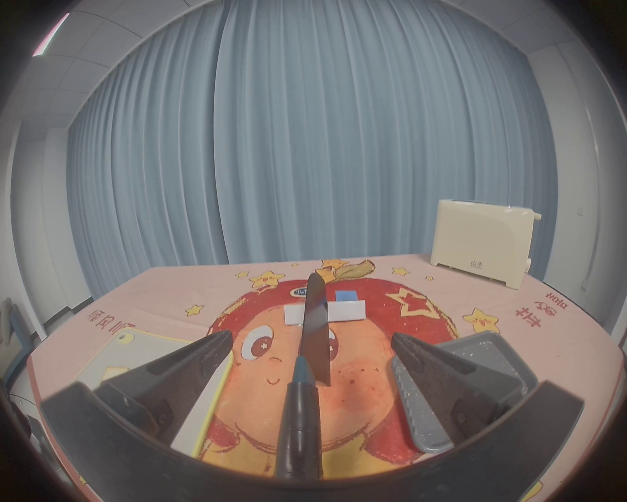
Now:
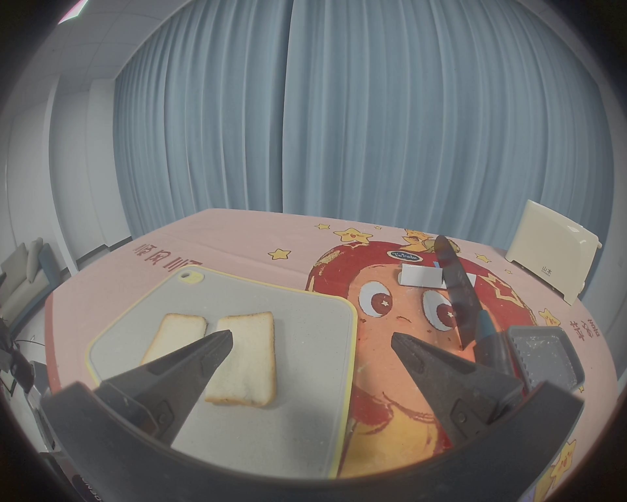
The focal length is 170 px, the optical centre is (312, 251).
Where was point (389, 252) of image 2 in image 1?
[292, 291]
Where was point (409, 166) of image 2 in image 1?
[336, 193]
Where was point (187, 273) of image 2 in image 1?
[123, 335]
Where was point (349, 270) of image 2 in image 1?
[246, 317]
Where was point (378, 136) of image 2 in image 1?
[302, 171]
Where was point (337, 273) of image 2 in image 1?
[233, 322]
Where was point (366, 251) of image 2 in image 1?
[269, 294]
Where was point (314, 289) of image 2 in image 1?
hidden
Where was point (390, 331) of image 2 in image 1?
[258, 372]
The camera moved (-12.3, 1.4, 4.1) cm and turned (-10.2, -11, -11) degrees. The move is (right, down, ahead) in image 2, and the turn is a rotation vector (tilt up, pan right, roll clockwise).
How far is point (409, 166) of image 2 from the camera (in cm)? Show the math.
Match in image 1: (336, 193)
Lens distortion: too large to triangulate
Estimated depth: about 71.1 cm
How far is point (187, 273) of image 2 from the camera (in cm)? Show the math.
Match in image 1: (123, 335)
Lens distortion: too large to triangulate
Estimated depth: about 21.3 cm
